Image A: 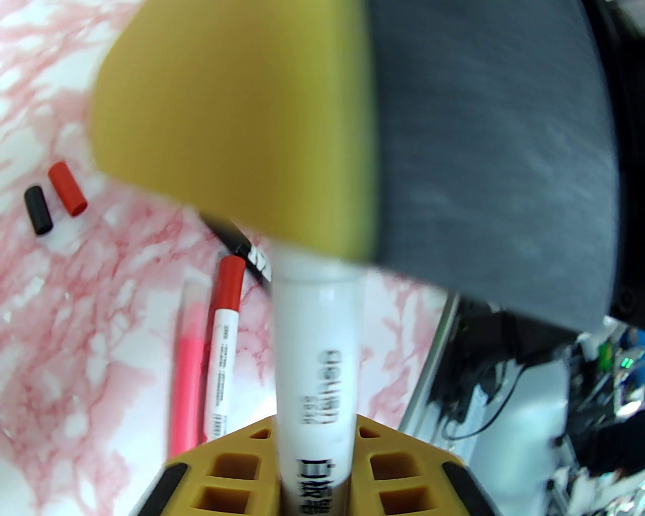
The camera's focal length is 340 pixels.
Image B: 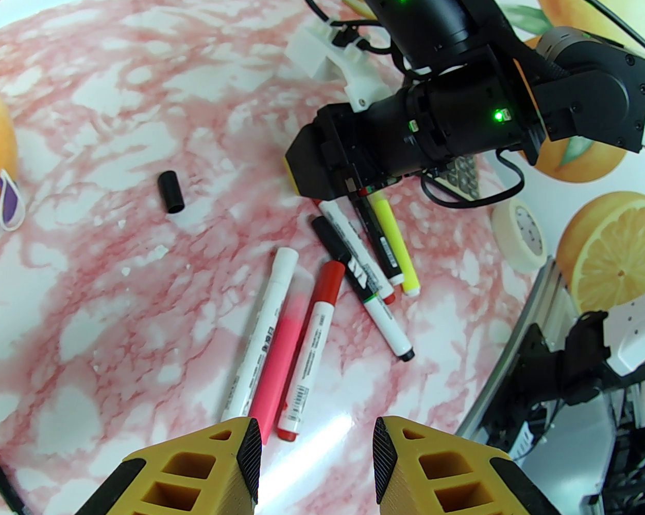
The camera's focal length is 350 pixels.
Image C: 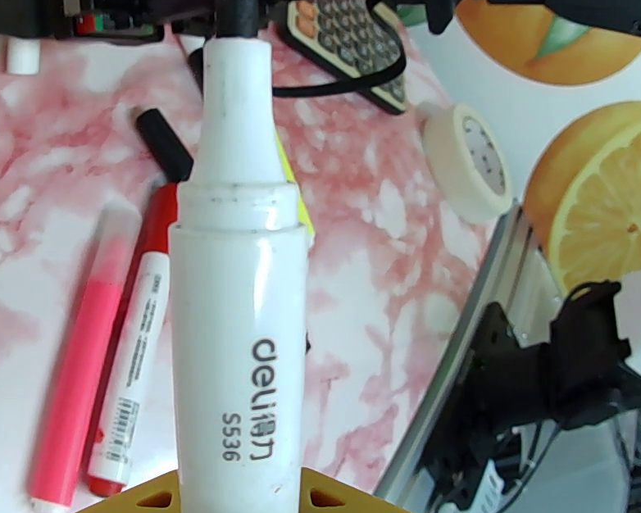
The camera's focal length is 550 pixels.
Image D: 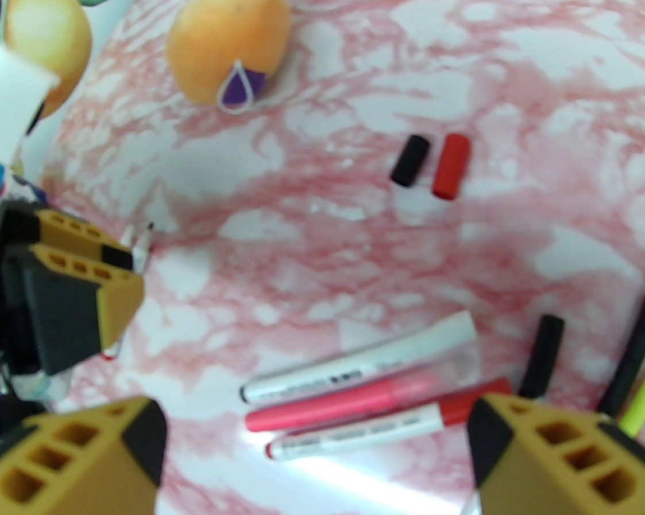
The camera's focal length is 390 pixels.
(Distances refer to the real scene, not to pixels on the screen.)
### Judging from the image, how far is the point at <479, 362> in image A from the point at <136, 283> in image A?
36.0 cm

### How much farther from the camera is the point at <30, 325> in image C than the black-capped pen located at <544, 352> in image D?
3.0 cm

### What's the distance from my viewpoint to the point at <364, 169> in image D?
24.2 cm

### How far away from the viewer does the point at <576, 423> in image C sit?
35.1 cm

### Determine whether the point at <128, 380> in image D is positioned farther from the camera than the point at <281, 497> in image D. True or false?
true

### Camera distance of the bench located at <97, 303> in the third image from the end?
19.2 cm

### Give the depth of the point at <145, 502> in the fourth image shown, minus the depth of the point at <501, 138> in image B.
-9.5 cm

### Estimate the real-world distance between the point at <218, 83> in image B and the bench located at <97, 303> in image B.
24.8 cm

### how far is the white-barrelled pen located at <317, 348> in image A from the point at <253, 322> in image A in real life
18.3 cm

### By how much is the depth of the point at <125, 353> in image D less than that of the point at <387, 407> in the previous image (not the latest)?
4.8 cm

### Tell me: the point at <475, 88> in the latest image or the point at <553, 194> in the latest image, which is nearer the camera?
the point at <553, 194> in the latest image

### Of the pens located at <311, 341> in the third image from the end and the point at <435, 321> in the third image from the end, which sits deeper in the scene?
the point at <435, 321> in the third image from the end

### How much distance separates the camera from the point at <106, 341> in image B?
18.6 cm

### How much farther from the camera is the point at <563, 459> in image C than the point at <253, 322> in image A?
32.2 cm

